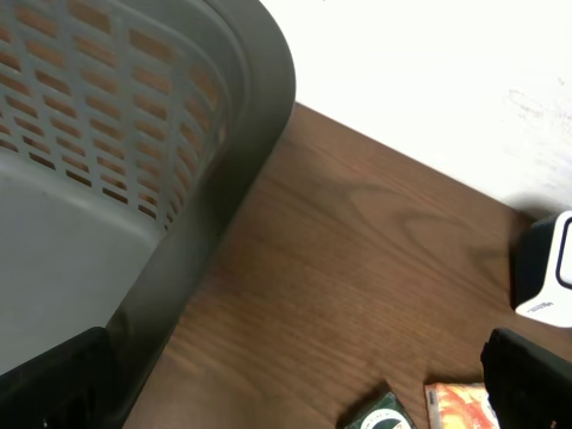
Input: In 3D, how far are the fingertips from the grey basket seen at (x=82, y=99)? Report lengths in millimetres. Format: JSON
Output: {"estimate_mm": 244}
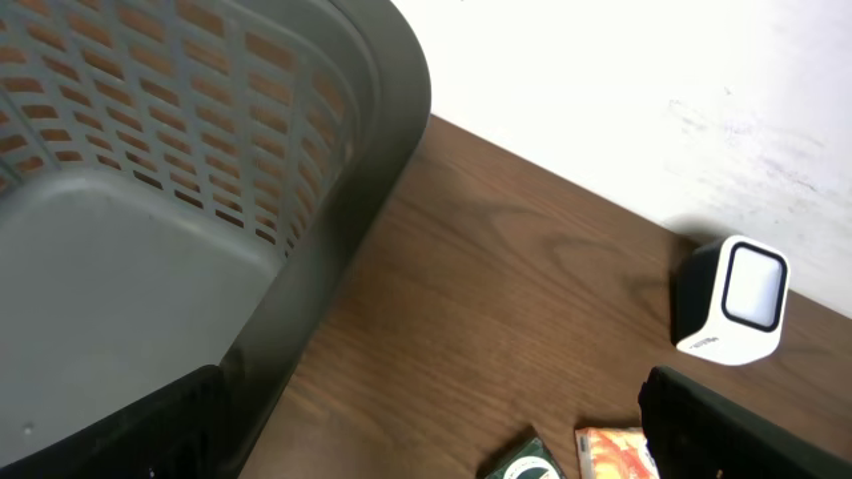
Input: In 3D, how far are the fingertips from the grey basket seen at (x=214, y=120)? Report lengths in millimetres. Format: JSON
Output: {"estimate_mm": 233}
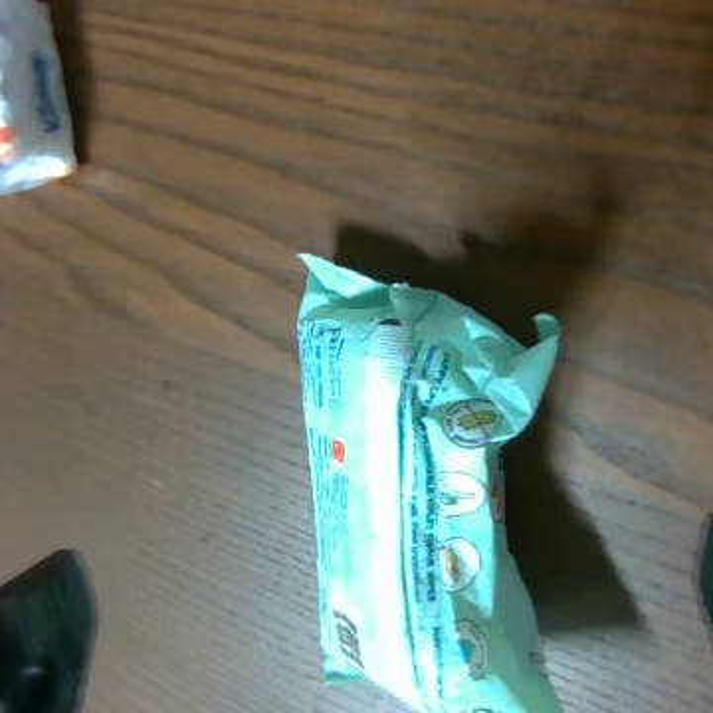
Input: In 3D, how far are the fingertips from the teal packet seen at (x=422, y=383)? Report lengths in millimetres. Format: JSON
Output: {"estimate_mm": 50}
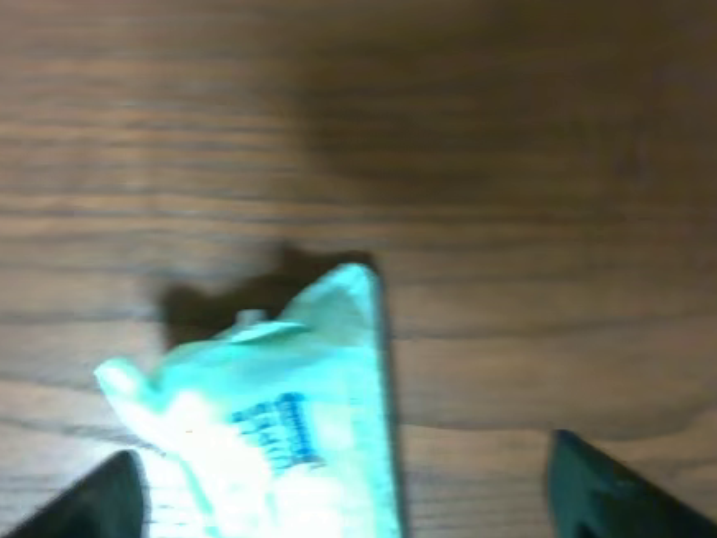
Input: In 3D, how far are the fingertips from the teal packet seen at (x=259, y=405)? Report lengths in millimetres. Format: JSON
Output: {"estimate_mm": 41}
